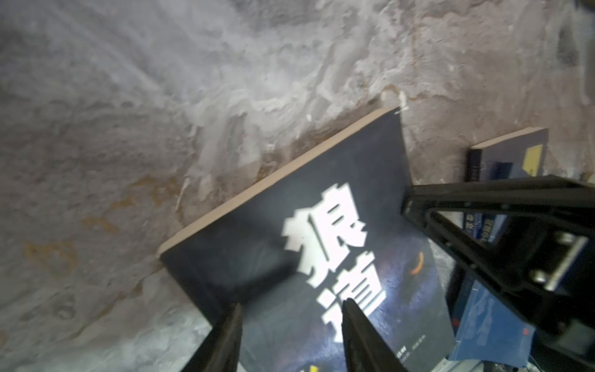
Prompt: Estimate, in the real 3D scene, the distance from point x=447, y=188 to point x=397, y=205. I need it in mm.
Response: 29

Prompt: i need the depth for point x=447, y=188
I need it in mm.
Response: 125

Prompt: What's the distance to point x=114, y=88 from the camera position? I need it in mm.
Response: 80

Prompt: Between point x=397, y=197 and point x=263, y=69, which is nearer the lens?
Response: point x=263, y=69

